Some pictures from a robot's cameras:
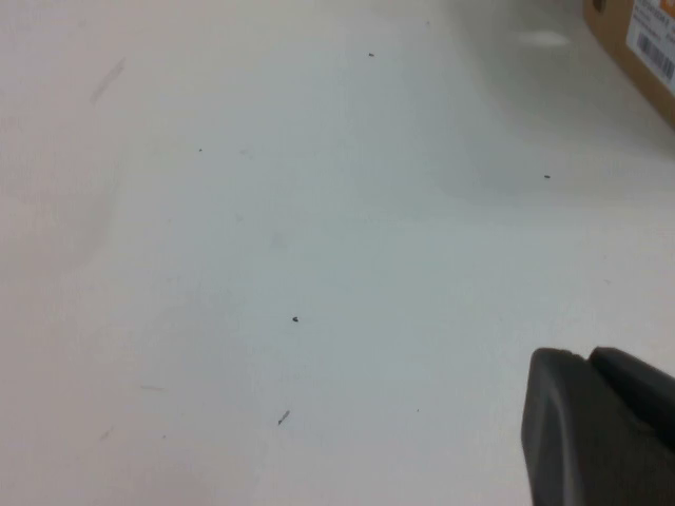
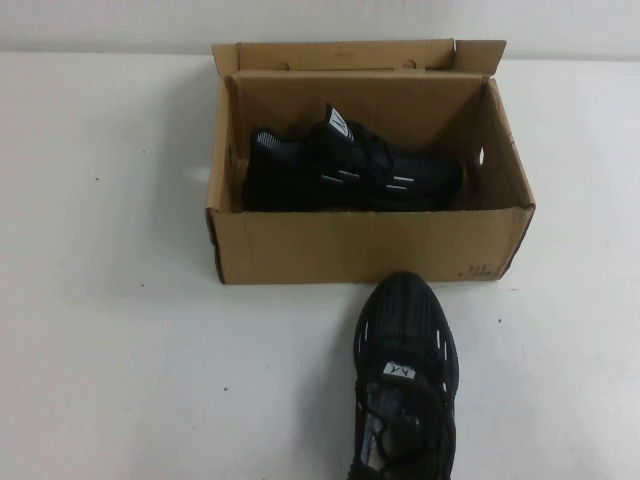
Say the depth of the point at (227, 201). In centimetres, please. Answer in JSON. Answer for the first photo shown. {"result_cm": 34.7}
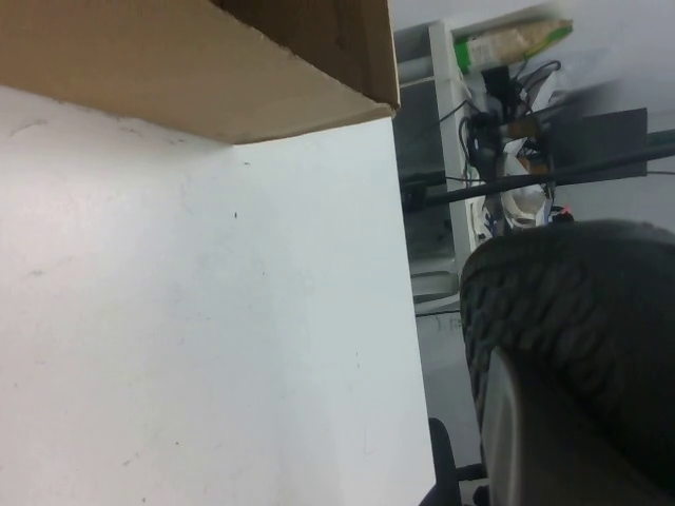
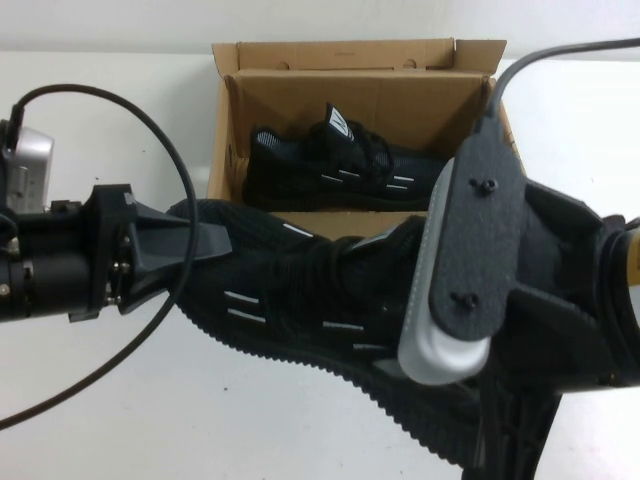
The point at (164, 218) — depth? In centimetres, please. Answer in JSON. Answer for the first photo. {"result_cm": 33.8}
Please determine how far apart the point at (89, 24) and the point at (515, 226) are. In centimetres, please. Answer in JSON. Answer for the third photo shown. {"result_cm": 154.1}
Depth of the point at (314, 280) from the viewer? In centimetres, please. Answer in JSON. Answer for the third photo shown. {"result_cm": 56.8}
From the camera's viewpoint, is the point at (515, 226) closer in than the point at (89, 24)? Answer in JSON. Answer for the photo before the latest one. {"result": false}
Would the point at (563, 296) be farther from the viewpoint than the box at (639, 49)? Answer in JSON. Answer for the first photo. {"result": false}
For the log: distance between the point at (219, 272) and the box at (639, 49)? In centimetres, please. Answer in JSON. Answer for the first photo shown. {"result_cm": 29.2}
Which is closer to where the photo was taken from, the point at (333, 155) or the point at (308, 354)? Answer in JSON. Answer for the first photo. {"result": "point at (308, 354)"}
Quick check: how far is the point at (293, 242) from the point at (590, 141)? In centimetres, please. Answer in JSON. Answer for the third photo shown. {"result_cm": 160.5}
